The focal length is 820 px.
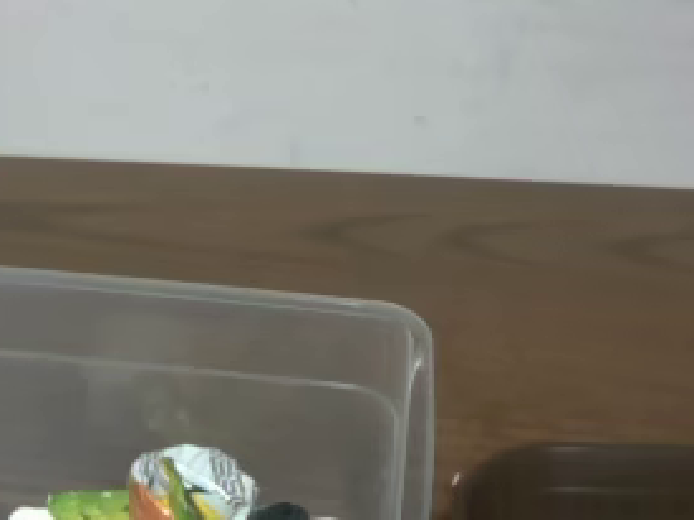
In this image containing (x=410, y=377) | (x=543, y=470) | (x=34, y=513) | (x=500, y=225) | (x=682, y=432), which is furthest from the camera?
(x=500, y=225)

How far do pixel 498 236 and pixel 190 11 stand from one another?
0.26 m

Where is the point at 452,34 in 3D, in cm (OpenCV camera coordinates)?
(7.3, -15.3, 56.7)

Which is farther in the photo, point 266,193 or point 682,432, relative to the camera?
point 266,193

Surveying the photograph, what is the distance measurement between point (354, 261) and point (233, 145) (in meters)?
0.16

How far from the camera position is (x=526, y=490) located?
329 millimetres

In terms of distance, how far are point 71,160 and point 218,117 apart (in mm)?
115

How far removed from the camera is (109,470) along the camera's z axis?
1.073 feet

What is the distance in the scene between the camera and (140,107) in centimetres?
60.1

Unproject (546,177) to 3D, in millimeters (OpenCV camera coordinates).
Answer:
(149, -61, 611)

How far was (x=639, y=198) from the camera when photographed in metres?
0.59

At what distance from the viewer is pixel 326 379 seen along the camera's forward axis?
0.28 metres

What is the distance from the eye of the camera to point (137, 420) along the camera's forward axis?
1.014 ft

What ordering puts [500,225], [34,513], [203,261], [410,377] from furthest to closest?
[500,225]
[203,261]
[34,513]
[410,377]

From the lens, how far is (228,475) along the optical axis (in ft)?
0.62

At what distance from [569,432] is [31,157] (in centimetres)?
44.5

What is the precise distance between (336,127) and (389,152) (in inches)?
1.68

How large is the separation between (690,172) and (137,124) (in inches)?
16.05

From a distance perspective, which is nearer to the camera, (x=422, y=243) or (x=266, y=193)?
(x=422, y=243)

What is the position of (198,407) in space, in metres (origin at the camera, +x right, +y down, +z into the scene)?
(-0.054, 0.054, 0.300)

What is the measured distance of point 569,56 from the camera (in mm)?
569

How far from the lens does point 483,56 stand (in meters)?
0.57

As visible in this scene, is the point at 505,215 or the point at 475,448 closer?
the point at 475,448
